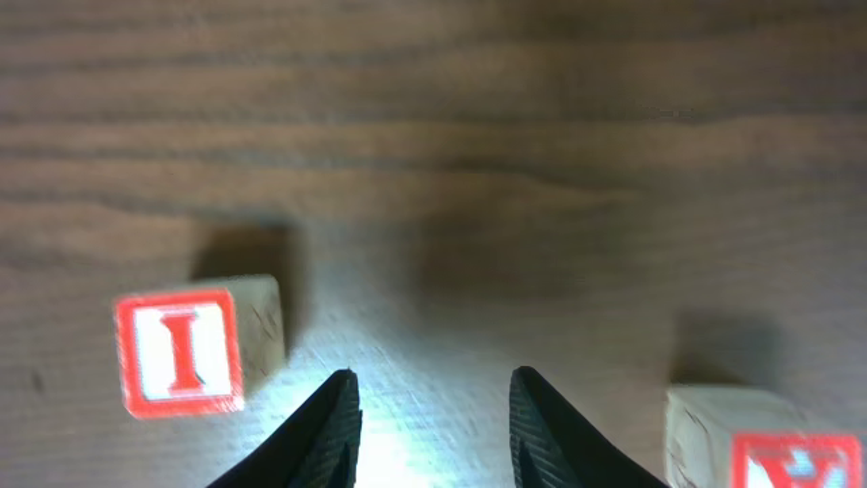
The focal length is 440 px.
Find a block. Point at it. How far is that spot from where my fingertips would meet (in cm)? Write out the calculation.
Where the fingertips would meet: at (428, 403), depth: about 9.5 cm
Block: at (199, 332), depth: about 10.6 cm
Ahead = object depth - fingertip depth = 10.6 - 9.5 = 1.1 cm
Right of the fingertips: about -5.6 cm
Down from the fingertips: about -1.3 cm
Straight-line distance = sqrt(ahead^2 + right^2 + down^2) = sqrt(1.1^2 + (-5.6)^2 + (-1.3)^2) = 5.9 cm
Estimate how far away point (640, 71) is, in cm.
13.2
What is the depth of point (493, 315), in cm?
13.5
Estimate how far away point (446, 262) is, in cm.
13.5
